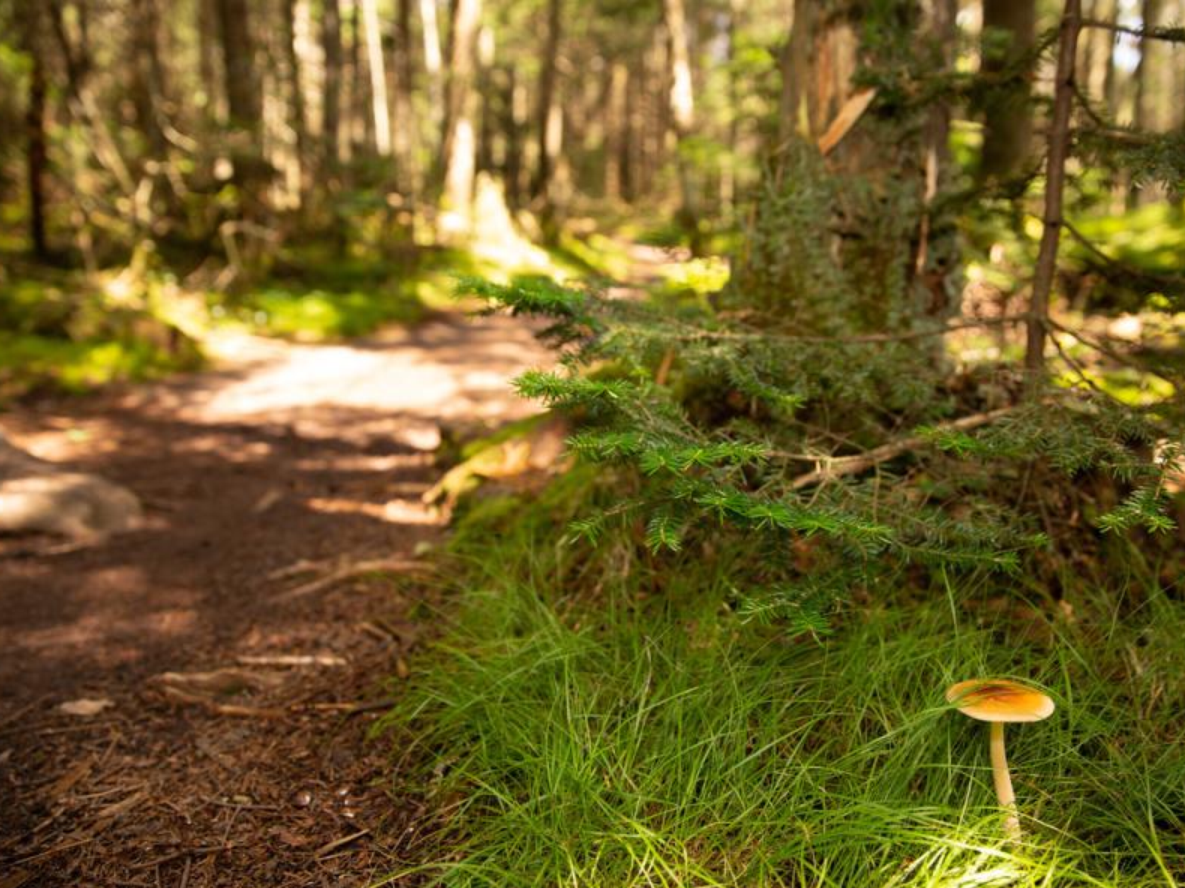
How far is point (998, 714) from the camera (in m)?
1.829
